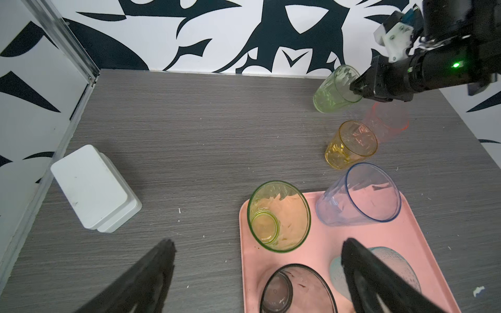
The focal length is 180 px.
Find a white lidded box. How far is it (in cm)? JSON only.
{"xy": [95, 190], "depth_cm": 29.2}
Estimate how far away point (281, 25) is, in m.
0.478
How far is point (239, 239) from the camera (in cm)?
33.4
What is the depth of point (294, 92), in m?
0.538
